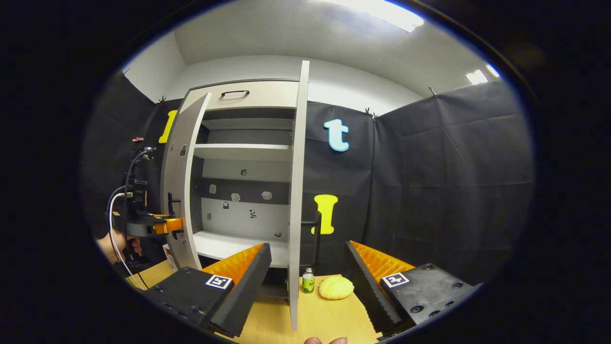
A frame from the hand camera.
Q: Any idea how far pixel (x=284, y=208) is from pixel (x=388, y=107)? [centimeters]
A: 115.5
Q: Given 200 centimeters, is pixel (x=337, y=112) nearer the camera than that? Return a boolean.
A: True
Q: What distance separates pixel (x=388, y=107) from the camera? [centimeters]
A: 85.8
